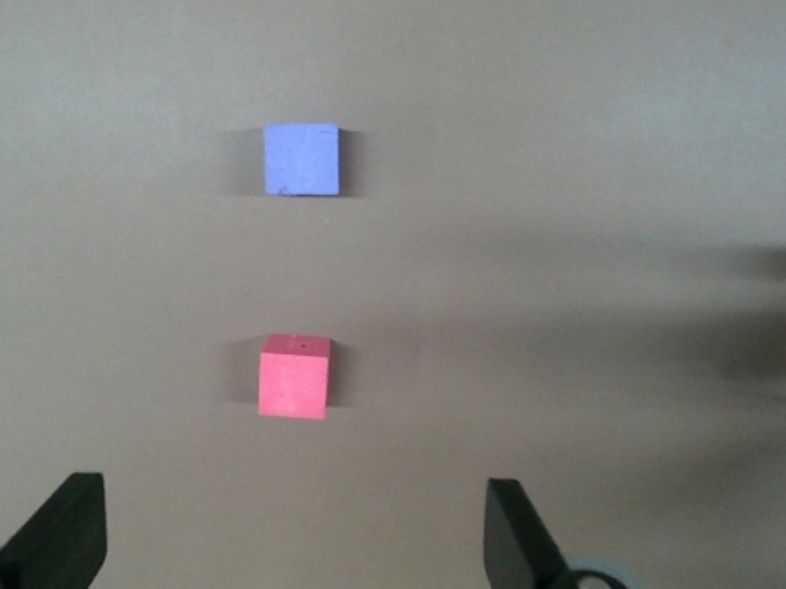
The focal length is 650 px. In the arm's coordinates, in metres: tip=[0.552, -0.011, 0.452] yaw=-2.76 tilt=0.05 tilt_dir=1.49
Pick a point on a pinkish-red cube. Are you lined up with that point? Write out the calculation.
Pinkish-red cube: pixel (297, 378)
Spot straight below the gripper: (337, 273)
Error right in the picture ≈ -0.036 m
Error up in the picture ≈ -0.088 m
Picture right, in the arm's axes = (cos(yaw), sin(yaw)) = (cos(-2.76), sin(-2.76)) = (-0.928, -0.372)
Picture up, in the arm's axes = (-sin(yaw), cos(yaw)) = (0.372, -0.928)
Move = error right × picture right + error up × picture up = -0.036 × (-0.928, -0.372) + (-0.088) × (0.372, -0.928) = (0.001, 0.095) m
New position = tip + move = (0.552, -0.011) + (0.001, 0.095) = (0.553, 0.084) m
Distance to move = √(0.001² + 0.095²) = 0.095 m
Lined up (within 0.02 m)? 0.095 ≥ 0.02, so no
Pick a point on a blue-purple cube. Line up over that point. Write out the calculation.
Blue-purple cube: pixel (302, 163)
Spot straight below the gripper: (337, 273)
Error right in the picture ≈ -0.025 m
Error up in the picture ≈ 0.102 m
Picture right, in the arm's axes = (cos(yaw), sin(yaw)) = (cos(-2.76), sin(-2.76)) = (-0.928, -0.372)
Picture up, in the arm's axes = (-sin(yaw), cos(yaw)) = (0.372, -0.928)
Move = error right × picture right + error up × picture up = -0.025 × (-0.928, -0.372) + 0.102 × (0.372, -0.928) = (0.061, -0.085) m
New position = tip + move = (0.552, -0.011) + (0.061, -0.085) = (0.613, -0.096) m
Distance to move = √(0.061² + (-0.085)²) = 0.105 m
Lined up to begin with (within 0.02 m)? 0.105 ≥ 0.02, so no
